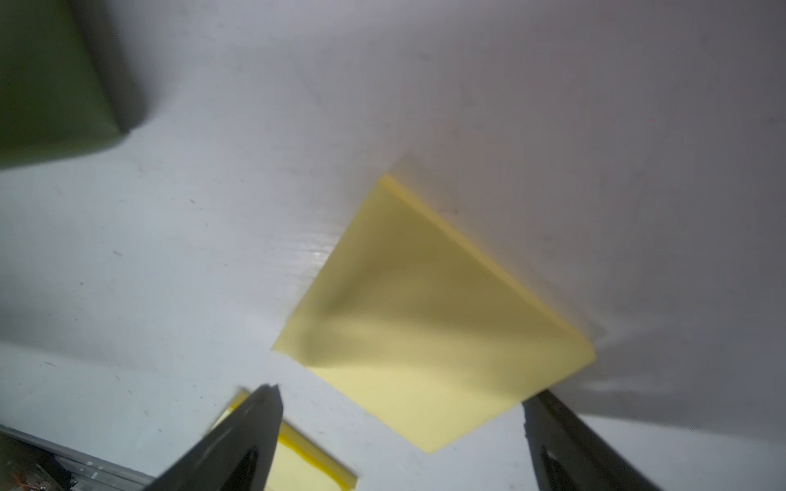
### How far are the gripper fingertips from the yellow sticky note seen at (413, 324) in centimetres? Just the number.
2.7

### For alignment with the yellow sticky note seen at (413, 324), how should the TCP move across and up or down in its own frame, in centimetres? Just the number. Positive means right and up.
(0.5, 2.5)

